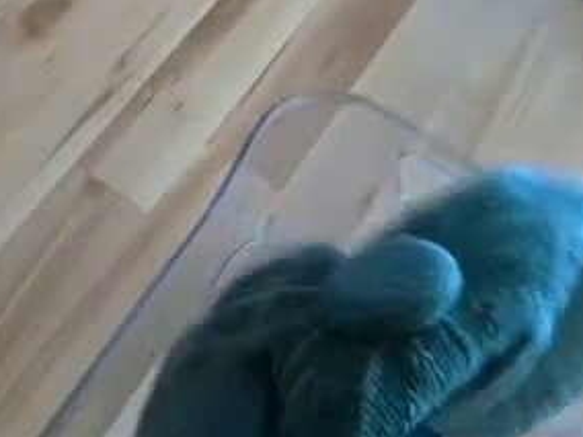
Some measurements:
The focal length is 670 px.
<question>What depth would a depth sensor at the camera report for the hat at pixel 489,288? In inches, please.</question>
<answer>3.9</answer>
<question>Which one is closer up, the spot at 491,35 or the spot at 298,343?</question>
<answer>spot at 298,343</answer>
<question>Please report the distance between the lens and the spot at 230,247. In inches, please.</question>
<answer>12.6</answer>
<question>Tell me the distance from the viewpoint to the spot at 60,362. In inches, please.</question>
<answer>11.0</answer>
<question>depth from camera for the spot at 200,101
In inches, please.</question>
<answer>13.6</answer>
